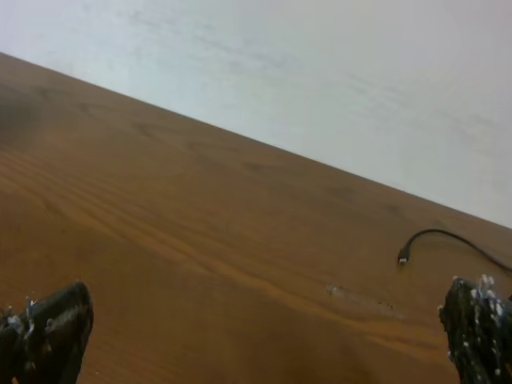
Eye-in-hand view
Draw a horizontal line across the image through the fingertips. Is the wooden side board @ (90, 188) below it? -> No.
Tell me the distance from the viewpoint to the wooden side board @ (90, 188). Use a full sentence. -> Relative to the camera, the wooden side board @ (90, 188) sits at a depth of 40.5 centimetres.
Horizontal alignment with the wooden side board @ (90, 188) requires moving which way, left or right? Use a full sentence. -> To line up with the wooden side board @ (90, 188), the gripper must shift left.
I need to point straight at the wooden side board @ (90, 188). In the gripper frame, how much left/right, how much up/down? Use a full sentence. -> The in-plane displacement from the gripper axis to the wooden side board @ (90, 188) amounts to 20.5 centimetres left and 9.4 centimetres down.
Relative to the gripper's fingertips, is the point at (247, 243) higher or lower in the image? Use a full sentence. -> The point at (247, 243) is higher in the image.
